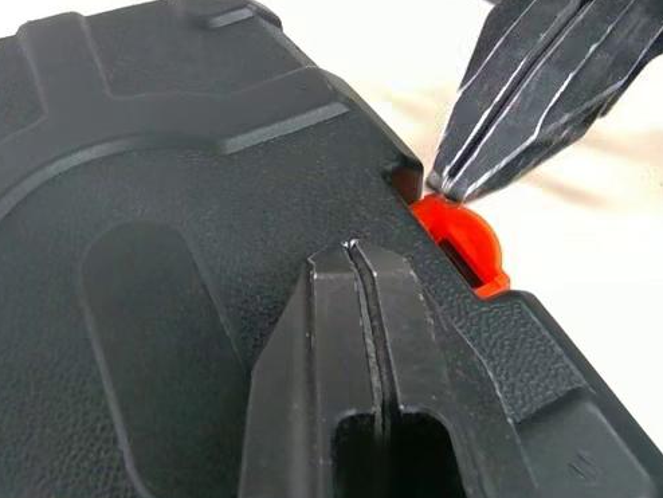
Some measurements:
Question: Guess how far the latch at column 463, row 239 is from the lens.
Answer: 4.5 inches

Question: Which one is less deep in the scene, the point at column 28, row 0 or the point at column 148, row 258?
Answer: the point at column 148, row 258

Question: What's the camera's distance to the point at column 196, row 361?
Answer: 3.6 inches

Question: whats closer to the camera the point at column 561, row 181 or the point at column 74, row 427
Answer: the point at column 74, row 427

